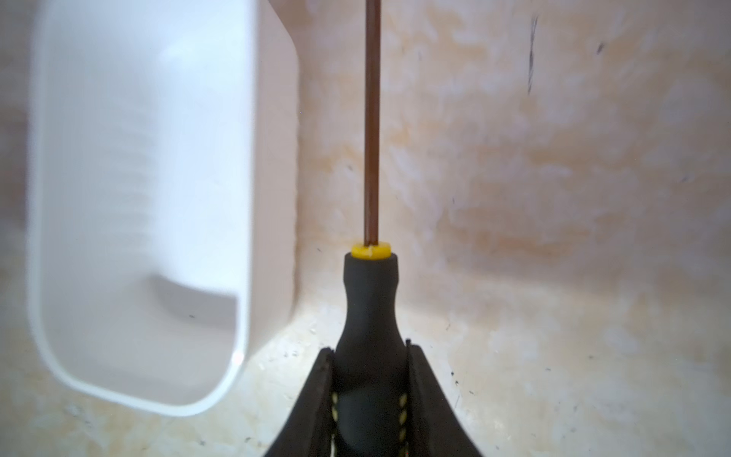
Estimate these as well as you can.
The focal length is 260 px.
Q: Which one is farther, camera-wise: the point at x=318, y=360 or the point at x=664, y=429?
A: The point at x=664, y=429 is further away.
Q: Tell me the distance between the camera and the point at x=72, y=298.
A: Roughly 17.5 centimetres.
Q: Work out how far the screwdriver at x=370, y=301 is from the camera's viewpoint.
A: Depth: 8.0 centimetres.
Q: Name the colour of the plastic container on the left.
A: The container is white.
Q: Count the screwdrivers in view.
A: There is one screwdriver.
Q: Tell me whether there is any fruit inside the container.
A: No, there isn't.
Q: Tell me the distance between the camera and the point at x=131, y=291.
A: Estimated at 20.5 centimetres.
